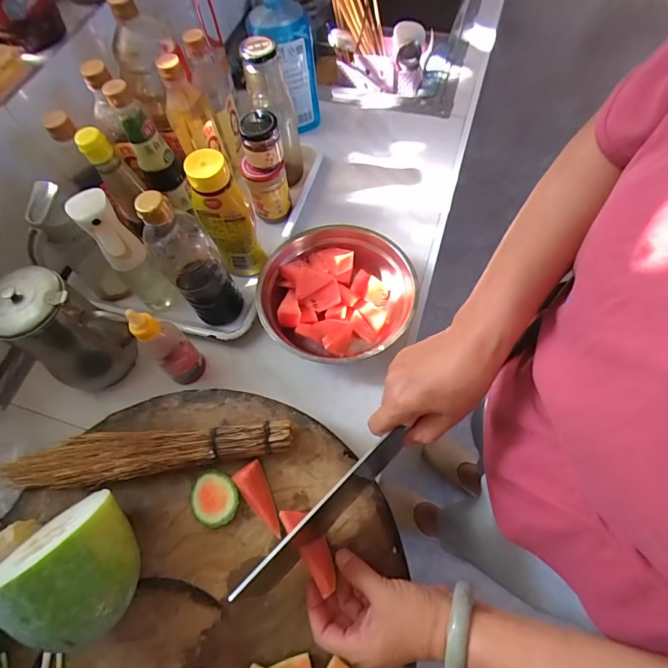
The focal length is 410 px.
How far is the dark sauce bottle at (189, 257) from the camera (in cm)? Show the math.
Edge pixels: (139, 195), (236, 319)
Actual size ≈ 21.8 cm
Apparent size = √((236 − 139)² + (319 − 195)²) = 157 px
Distance from the camera = focal length × actual size ÷ apparent size = 410 × 21.8 ÷ 157 = 56.9 cm
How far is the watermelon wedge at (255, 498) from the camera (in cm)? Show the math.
Edge pixels: (243, 466), (279, 538)
Actual size ≈ 8.7 cm
Apparent size = √((279 − 243)² + (538 − 466)²) = 80 px
Distance from the camera = focal length × actual size ÷ apparent size = 410 × 8.7 ÷ 80 = 44.6 cm
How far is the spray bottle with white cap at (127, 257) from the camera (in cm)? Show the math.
Edge pixels: (77, 193), (170, 305)
Actual size ≈ 20.7 cm
Apparent size = √((170 − 77)² + (305 − 193)²) = 146 px
Distance from the camera = focal length × actual size ÷ apparent size = 410 × 20.7 ÷ 146 = 58.1 cm
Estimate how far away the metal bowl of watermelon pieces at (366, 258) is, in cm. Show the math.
Edge pixels: (256, 294), (417, 294)
Actual size ≈ 24.5 cm
Apparent size = 417 − 256 = 161 px
Distance from the camera = focal length × actual size ÷ apparent size = 410 × 24.5 ÷ 161 = 62.4 cm
